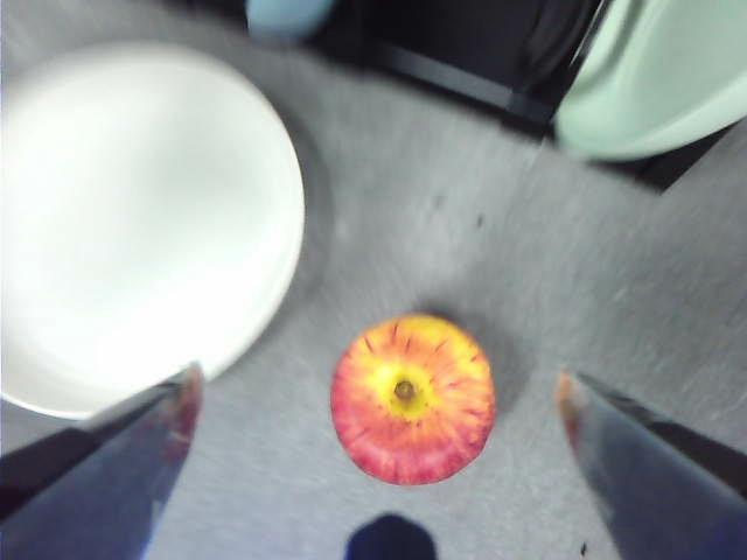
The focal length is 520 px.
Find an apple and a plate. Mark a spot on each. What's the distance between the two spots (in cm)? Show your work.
Apple: at (413, 396), depth ≈ 20.6 cm
Plate: at (154, 189), depth ≈ 30.1 cm
Gap across the image ≈ 17.2 cm
Depth gap = 30.1 - 20.6 = 9.5 cm
Total distance = √(gap across the image² + depth gap²) = √(17.2² + 9.5²) = 19.6 cm
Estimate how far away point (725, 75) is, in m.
0.16
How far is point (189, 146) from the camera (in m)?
0.31
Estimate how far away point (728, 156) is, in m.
0.28
